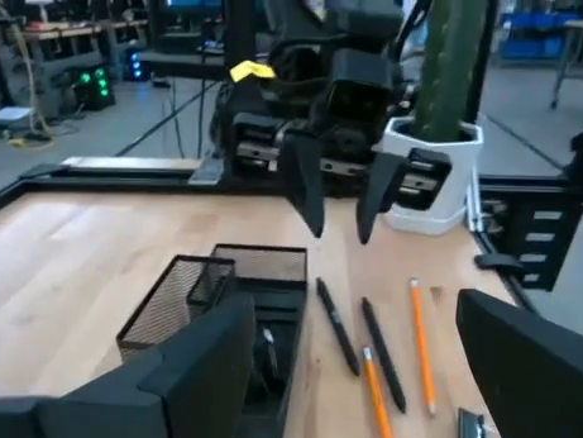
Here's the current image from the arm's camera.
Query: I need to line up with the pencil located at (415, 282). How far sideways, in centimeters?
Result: right: 10.4
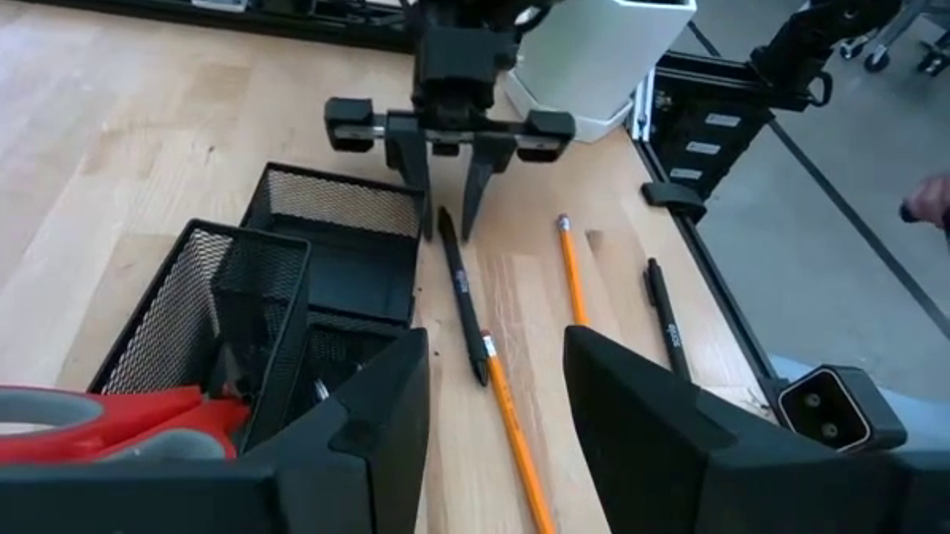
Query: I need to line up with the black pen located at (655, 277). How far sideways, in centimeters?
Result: right: 14.3
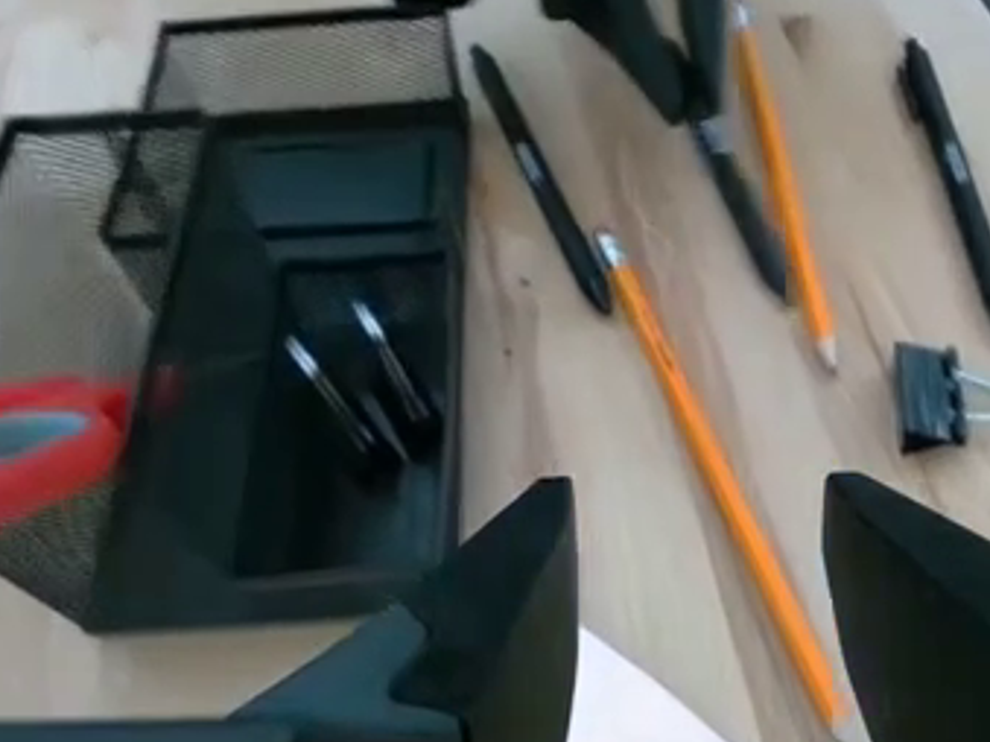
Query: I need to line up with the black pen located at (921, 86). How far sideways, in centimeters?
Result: right: 11.2
